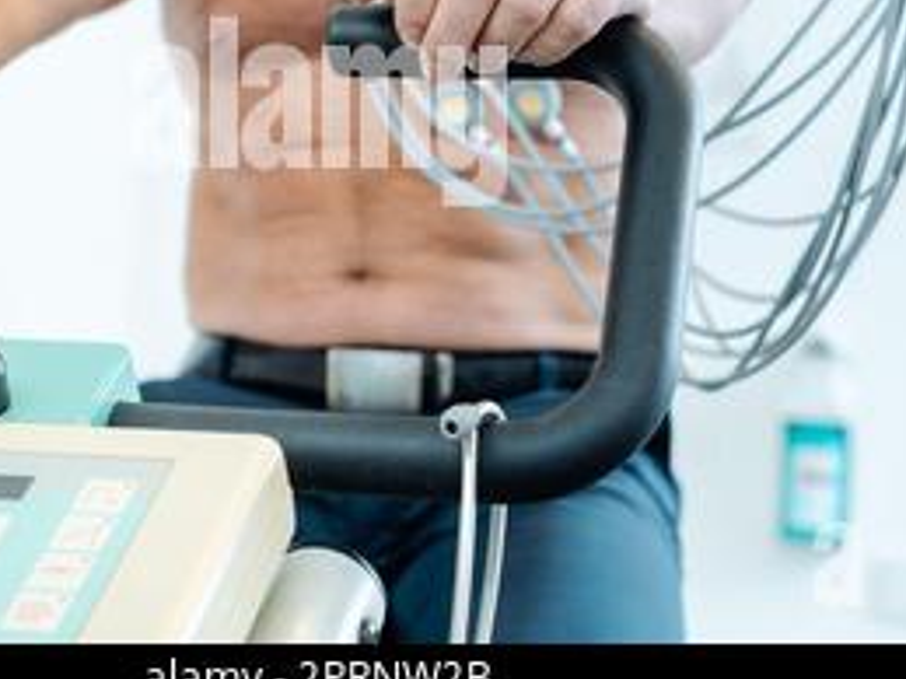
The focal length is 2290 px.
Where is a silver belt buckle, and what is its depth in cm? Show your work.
Location: (386, 379)
Edge pixels: (327, 383), (453, 376)
Apparent size = √((453 - 327)² + (383 - 376)²) = 126 px
Physical size ≈ 7.7 cm
Distance = focal length × physical size / apparent size = 2290 × 7.7 / 126 = 139.9 cm
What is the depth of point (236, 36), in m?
1.60
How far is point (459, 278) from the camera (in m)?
1.48
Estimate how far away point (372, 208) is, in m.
1.54
